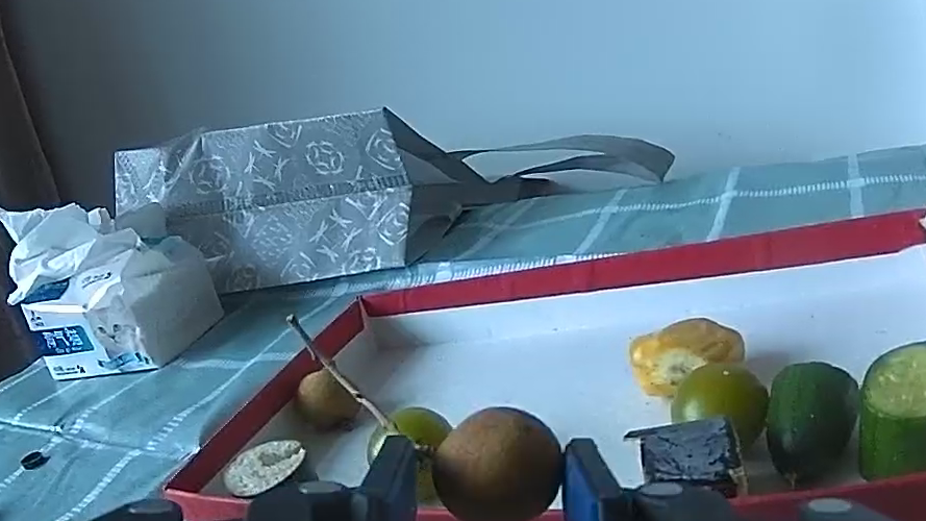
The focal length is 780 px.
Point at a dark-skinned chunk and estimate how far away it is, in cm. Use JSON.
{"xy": [690, 455], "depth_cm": 21.9}
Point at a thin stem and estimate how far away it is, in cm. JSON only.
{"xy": [340, 377], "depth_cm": 37.5}
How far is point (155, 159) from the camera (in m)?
0.62
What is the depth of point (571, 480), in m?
0.12
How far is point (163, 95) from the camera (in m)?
1.00
